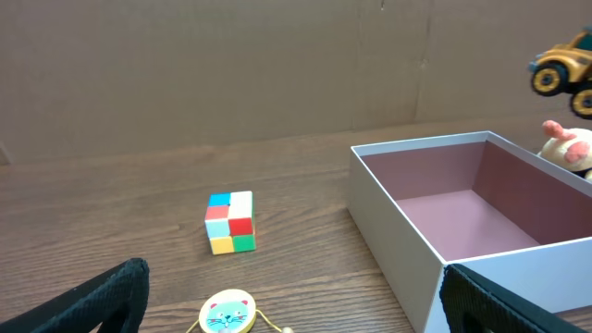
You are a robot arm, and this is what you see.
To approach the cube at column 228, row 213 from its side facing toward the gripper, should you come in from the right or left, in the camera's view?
right
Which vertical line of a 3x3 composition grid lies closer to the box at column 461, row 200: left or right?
right
